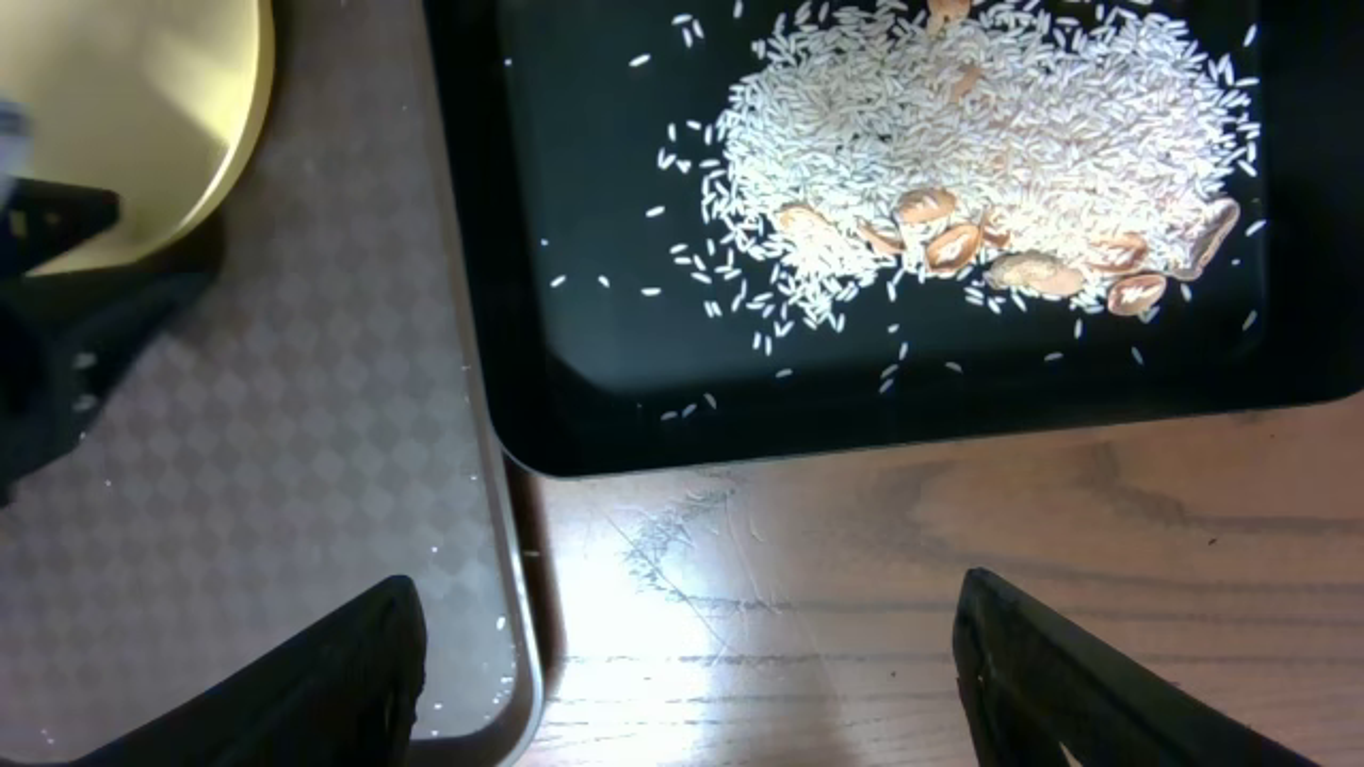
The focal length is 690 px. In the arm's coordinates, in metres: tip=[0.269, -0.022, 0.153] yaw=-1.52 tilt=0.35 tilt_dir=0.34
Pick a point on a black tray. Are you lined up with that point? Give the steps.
Black tray: pixel (599, 354)
Where the gripper would land: (721, 445)
Gap right in the picture ≈ -0.046 m
Gap up in the picture ≈ 0.029 m
Picture right, in the arm's axes = (cos(yaw), sin(yaw)) = (cos(-1.52), sin(-1.52)) = (0.051, -0.999)
Picture up, in the arm's axes = (-sin(yaw), cos(yaw)) = (0.999, 0.051)
Move = gap right × picture right + gap up × picture up = -0.046 × (0.051, -0.999) + 0.029 × (0.999, 0.051) = (0.027, 0.047) m
Goal = tip + move = (0.269, -0.022) + (0.027, 0.047) = (0.296, 0.025) m
Length of the move = √(0.027² + 0.047²) = 0.054 m
Lined up (within 0.02 m)? 0.054 ≥ 0.02, so no
